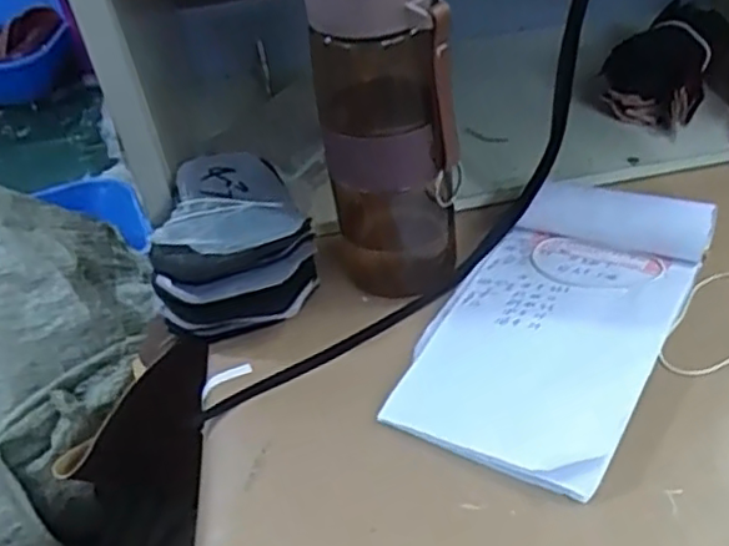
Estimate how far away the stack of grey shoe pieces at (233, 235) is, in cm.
51.9
